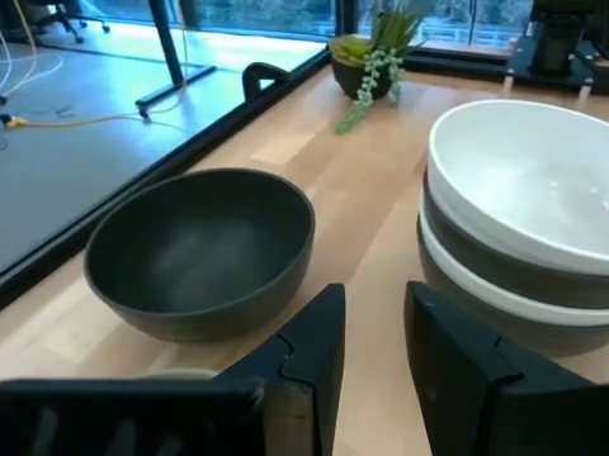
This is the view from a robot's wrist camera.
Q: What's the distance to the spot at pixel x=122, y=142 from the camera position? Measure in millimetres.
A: Around 2415 millimeters.
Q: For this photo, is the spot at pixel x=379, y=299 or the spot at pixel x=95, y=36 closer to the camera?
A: The spot at pixel x=379, y=299 is nearer the lens.
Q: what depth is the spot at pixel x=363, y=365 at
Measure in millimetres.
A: 270 millimeters.
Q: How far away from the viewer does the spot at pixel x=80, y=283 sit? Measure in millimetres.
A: Maybe 355 millimeters.
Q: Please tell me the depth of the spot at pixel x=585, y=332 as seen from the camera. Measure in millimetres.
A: It's about 200 millimeters away.
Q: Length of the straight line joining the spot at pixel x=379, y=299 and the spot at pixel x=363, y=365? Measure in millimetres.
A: 58 millimeters or so.
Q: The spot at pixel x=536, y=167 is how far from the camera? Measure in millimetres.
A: Around 271 millimeters.
